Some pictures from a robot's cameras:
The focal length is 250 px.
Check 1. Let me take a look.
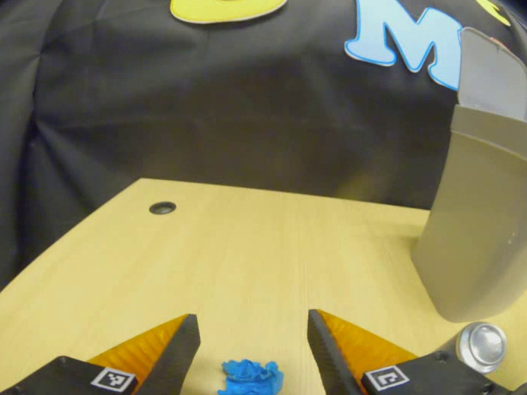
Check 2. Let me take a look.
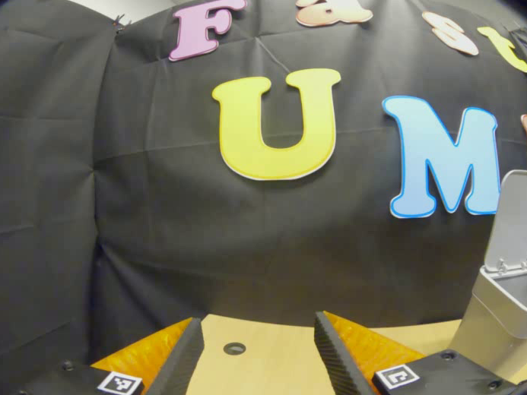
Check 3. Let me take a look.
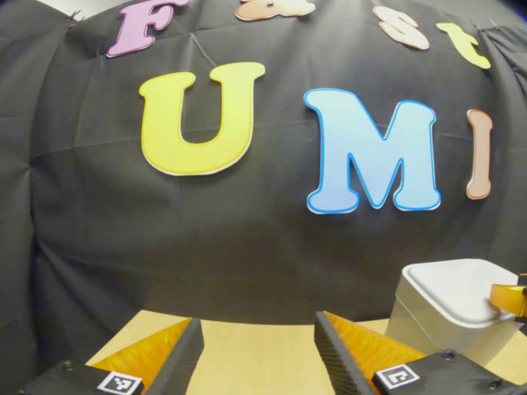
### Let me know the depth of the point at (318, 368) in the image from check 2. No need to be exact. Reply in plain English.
The point at (318, 368) in the image from check 2 sits about 17 inches away.

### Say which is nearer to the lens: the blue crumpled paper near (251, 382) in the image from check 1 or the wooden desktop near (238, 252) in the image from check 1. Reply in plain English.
Pretty sure it's the blue crumpled paper.

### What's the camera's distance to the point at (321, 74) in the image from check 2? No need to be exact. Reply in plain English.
Roughly 23 inches.

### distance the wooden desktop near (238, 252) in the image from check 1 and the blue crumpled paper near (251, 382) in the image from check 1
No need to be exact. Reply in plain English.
~9 inches

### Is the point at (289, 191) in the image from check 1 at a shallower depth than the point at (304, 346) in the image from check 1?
No.

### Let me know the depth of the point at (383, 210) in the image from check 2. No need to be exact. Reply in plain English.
It's roughly 21 inches from the lens.

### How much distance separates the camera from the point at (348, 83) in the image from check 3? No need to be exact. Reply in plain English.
Roughly 22 inches.

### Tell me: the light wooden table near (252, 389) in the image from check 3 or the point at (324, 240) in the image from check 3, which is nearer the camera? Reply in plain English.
Going with the light wooden table near (252, 389) in the image from check 3.

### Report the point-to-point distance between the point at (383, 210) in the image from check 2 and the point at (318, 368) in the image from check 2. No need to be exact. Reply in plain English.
The distance is about 18 inches.

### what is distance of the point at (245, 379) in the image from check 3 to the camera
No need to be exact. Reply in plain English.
Around 15 inches.

